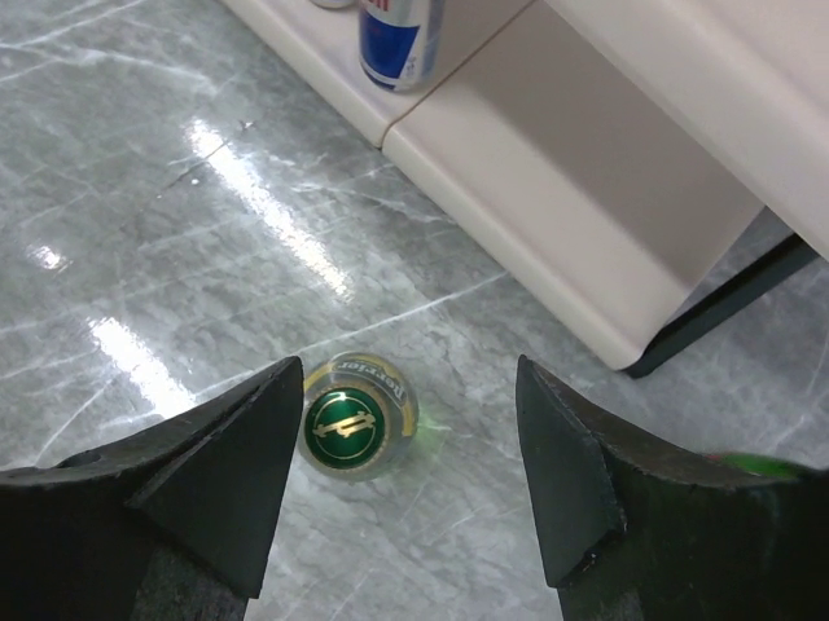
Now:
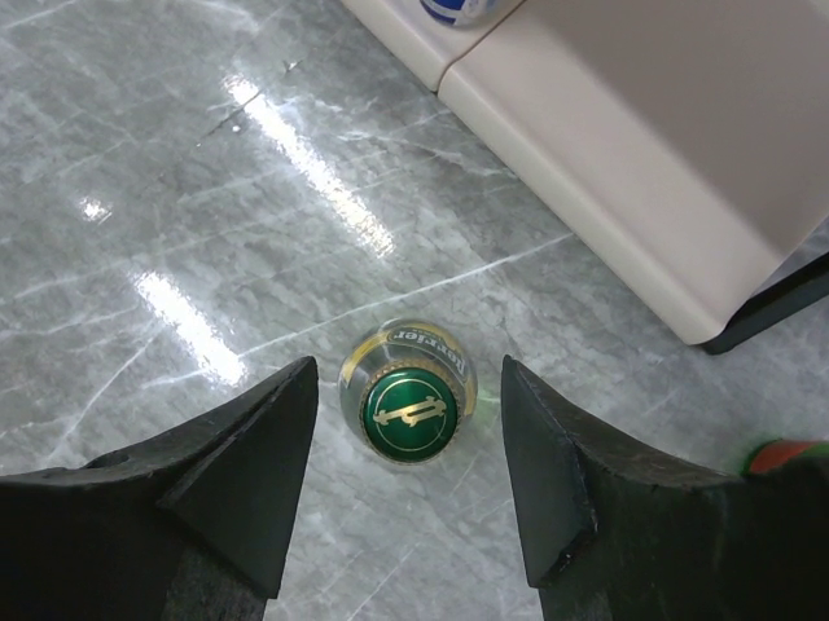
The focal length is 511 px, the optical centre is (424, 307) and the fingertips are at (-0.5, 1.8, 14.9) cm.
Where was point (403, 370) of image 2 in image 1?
[339, 390]
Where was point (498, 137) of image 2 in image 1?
[436, 188]
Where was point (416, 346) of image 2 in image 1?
[358, 374]
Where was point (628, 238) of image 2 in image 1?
[554, 276]
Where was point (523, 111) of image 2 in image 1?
[458, 165]
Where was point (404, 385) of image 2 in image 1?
[339, 402]
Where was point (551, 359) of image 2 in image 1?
[491, 387]
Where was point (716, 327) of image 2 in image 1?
[636, 353]
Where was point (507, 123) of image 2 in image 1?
[443, 176]
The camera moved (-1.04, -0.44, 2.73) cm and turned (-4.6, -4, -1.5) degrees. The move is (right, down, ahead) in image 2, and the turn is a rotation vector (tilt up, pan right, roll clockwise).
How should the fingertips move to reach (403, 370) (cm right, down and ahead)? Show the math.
Match in image 1: (339, 390)
Lens distortion: small
Without the rotation = (339, 390) rotated by (4.6, 4, 1.5) degrees = (374, 346)
Disparity in x = 374 - 403 = -29 px
Pixels from centre = 374 - 424 = -50 px
Depth = (focal length · move right - pixels from centre · move ahead) / disparity = (511 · (-1.04) - (-50) · 2.73) / (-29) = (-531.44 - (-136.5)) / (-29) = -394.94 / (-29) = 13.6 cm
Right of the camera = (x - centre x) · depth / focal length = (403 - 424) · 13.6 / 511 = -0.6 cm
Down from the camera = (y - centre y) · depth / focal length = (370 - 307) · 13.6 / 511 = 1.7 cm
From the fingertips = (right, down, depth) - fingertips = (-0.6, 1.7, 13.6) - (-0.5, 1.8, 14.9) = (-0.1, -0.1, -1.3) cm
Between the fingers? maybe
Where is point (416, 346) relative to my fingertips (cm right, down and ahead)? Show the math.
Match in image 1: (358, 374)
Lens distortion: small
Without the rotation = (358, 374) rotated by (4.6, 4, 1.5) degrees = (393, 331)
Disparity in x = 393 - 416 = -23 px
Pixels from centre = 393 - 424 = -31 px
Depth = (focal length · move right - pixels from centre · move ahead) / disparity = (511 · (-1.04) - (-31) · 2.73) / (-23) = (-531.44 - (-84.63)) / (-23) = -446.81 / (-23) = 19.4 cm
Right of the camera = (x - centre x) · depth / focal length = (416 - 424) · 19.4 / 511 = -0.3 cm
Down from the camera = (y - centre y) · depth / focal length = (346 - 307) · 19.4 / 511 = 1.5 cm
From the fingertips = (right, down, depth) - fingertips = (-0.3, 1.5, 19.4) - (-0.5, 1.8, 14.9) = (0.2, -0.3, 4.5) cm
Between the fingers? no
